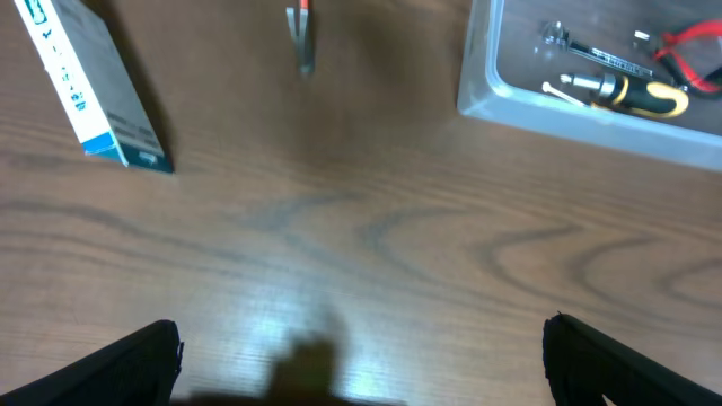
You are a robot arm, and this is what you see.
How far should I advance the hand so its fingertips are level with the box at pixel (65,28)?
20.5cm
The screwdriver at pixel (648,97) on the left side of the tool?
No
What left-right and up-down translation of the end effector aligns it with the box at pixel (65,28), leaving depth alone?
20.4cm left and 7.0cm up
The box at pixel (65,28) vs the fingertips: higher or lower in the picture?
Higher
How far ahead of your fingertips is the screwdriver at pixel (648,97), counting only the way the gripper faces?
28.6cm
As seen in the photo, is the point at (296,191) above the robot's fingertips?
Yes
